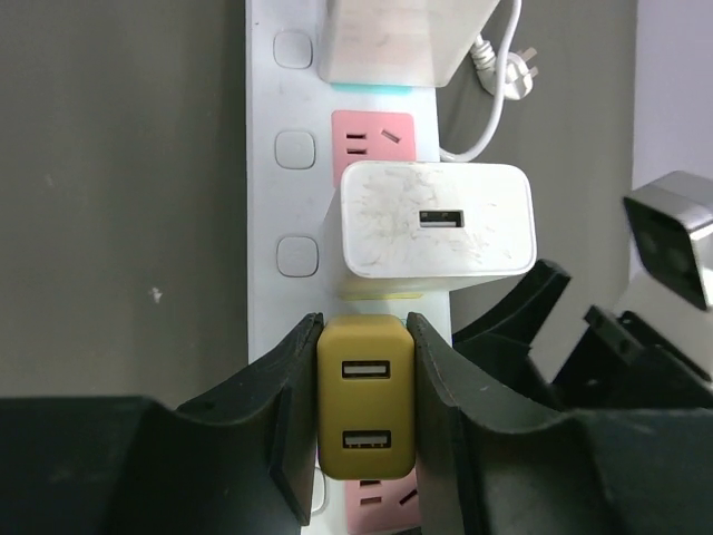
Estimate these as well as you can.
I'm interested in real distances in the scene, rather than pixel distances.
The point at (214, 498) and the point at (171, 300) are 0.154 metres apart.
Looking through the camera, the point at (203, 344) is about 0.205 metres away.
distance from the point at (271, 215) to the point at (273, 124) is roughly 0.034 metres
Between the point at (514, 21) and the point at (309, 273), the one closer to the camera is the point at (309, 273).
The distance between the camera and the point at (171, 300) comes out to 0.194 metres.
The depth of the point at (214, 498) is 0.056 metres.
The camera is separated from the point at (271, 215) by 0.158 metres.
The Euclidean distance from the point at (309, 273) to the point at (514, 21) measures 0.278 metres.
